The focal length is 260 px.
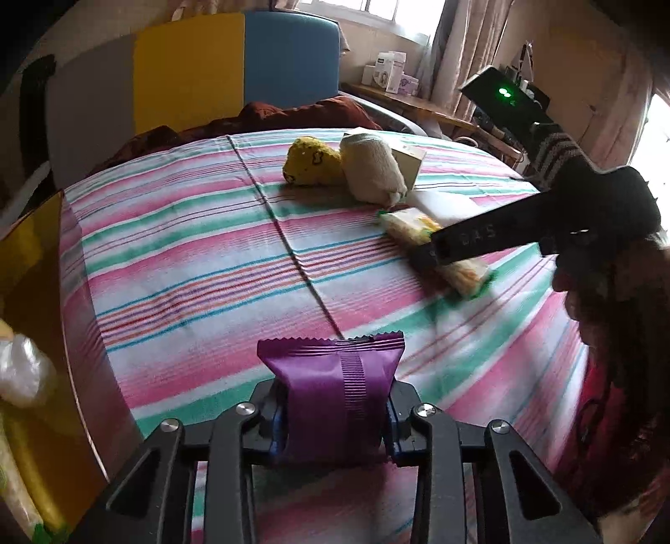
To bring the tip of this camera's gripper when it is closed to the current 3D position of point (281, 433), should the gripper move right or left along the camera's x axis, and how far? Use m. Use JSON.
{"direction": "left", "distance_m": 0.017}

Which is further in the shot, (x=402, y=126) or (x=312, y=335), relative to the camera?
(x=402, y=126)

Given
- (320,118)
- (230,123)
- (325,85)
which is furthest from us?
(325,85)

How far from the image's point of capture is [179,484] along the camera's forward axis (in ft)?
0.156

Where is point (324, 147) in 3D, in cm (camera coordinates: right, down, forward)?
(-0.9, -13.9, 21.8)

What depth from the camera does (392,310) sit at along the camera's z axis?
163mm

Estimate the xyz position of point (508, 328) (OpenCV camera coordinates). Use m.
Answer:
(0.141, 0.028, 0.171)

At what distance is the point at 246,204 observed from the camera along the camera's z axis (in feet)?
0.693

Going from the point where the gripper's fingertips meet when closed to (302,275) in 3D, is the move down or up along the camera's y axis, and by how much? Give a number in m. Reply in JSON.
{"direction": "up", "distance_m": 0.046}

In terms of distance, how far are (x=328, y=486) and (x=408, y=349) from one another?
89 millimetres

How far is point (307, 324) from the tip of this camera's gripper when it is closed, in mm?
27

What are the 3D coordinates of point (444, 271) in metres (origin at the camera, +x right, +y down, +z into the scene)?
(0.086, -0.016, 0.185)

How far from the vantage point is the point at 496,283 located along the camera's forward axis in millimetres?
204

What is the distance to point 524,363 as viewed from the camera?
0.150 metres

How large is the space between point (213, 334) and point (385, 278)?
4.71 inches

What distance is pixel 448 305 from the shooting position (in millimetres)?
174

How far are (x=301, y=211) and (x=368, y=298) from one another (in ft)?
0.335

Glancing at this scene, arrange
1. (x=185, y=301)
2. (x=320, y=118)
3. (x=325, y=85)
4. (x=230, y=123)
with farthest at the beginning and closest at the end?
(x=325, y=85), (x=230, y=123), (x=320, y=118), (x=185, y=301)

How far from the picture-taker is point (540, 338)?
0.557 ft

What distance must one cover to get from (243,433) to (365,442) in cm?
4.6

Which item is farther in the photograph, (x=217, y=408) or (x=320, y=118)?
(x=320, y=118)

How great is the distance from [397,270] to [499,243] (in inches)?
3.50

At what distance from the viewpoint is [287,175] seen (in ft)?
0.760

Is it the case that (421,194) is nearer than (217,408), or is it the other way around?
(217,408)

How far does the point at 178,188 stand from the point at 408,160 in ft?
0.818

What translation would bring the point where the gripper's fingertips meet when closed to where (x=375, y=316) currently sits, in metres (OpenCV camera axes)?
(0.026, -0.020, 0.027)

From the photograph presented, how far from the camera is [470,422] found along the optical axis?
11.9 cm
